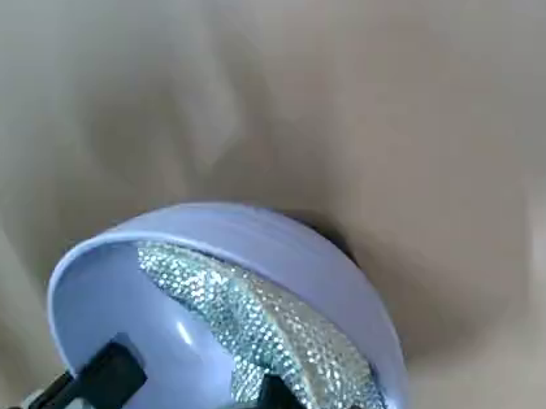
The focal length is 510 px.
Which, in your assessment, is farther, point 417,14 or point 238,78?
point 238,78

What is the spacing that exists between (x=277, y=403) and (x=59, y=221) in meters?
0.175

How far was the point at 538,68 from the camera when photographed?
0.128 m

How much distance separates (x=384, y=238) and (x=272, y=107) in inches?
2.40

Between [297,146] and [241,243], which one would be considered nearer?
[241,243]

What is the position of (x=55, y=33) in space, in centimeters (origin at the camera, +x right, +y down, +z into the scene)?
(-8.0, -6.4, 19.5)

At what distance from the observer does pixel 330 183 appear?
0.581ft

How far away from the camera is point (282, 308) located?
0.129 metres

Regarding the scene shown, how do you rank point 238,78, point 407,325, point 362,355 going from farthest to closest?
point 407,325, point 238,78, point 362,355

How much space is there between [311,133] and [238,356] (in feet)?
0.247

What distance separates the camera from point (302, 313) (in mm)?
129

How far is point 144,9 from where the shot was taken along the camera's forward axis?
0.173 metres

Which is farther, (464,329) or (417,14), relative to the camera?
(464,329)

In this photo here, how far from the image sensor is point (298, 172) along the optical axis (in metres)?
0.180

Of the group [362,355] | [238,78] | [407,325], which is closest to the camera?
[362,355]

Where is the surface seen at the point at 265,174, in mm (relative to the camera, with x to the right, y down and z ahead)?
(-2, -11, 187)

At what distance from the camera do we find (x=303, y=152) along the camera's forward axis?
17.5 centimetres

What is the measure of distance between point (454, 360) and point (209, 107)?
5.36 inches

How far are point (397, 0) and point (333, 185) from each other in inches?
2.59

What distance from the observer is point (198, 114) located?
18.6 cm

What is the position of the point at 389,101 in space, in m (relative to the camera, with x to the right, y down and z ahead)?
(0.036, -0.032, 0.152)

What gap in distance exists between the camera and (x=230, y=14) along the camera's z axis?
6.31 inches

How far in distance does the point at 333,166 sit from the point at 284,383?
7.6cm
